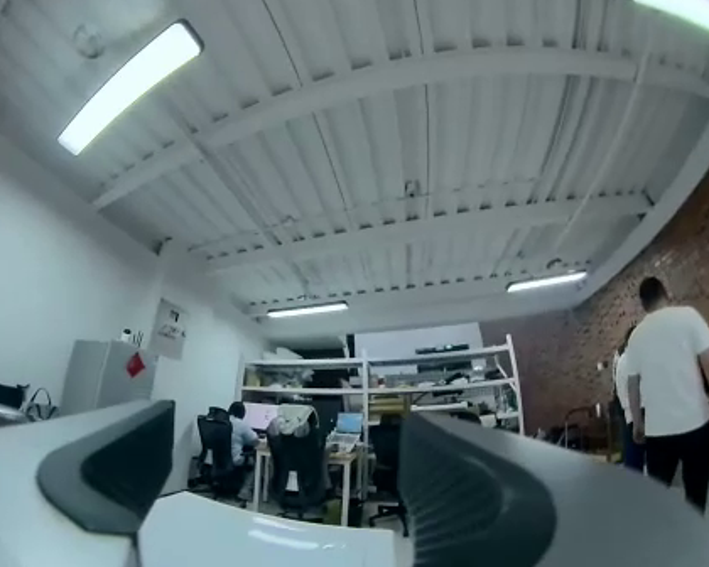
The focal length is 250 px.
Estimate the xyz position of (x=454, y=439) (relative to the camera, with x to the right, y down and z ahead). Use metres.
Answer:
(0.030, 0.042, 0.065)

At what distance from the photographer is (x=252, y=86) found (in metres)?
1.56

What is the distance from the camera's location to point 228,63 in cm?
135.7

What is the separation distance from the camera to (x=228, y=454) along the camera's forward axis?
2641mm

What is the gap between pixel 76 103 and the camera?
1.05 metres

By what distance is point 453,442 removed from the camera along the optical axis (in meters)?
0.07

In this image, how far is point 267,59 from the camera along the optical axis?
1.42 m

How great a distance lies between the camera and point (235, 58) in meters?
1.34

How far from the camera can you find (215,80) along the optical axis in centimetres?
143.1

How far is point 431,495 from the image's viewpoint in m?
0.07

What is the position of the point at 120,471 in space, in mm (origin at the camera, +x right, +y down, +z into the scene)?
(-59, 53, 40)

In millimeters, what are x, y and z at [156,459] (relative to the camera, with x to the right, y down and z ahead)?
(-57, 56, 53)
